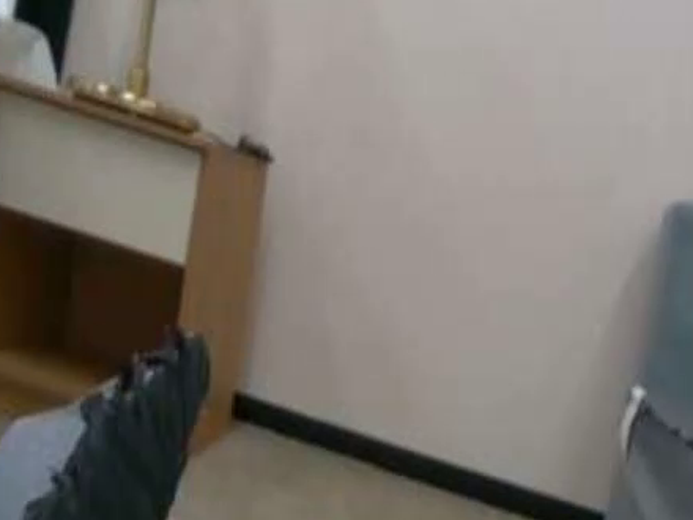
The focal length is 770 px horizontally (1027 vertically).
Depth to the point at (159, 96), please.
183 centimetres.
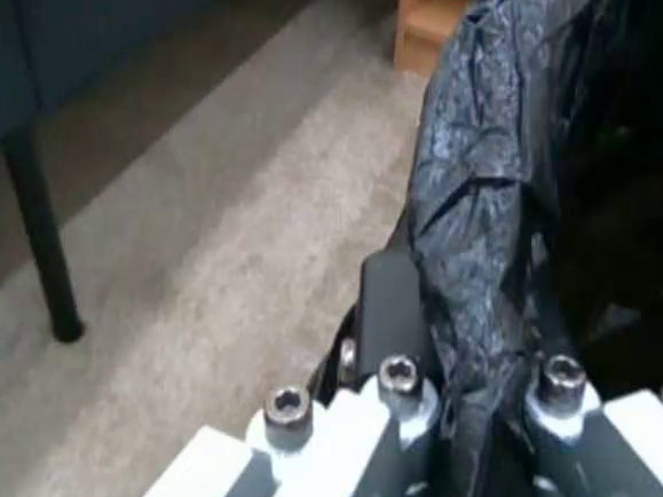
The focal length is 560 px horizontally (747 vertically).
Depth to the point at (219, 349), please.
59 centimetres.
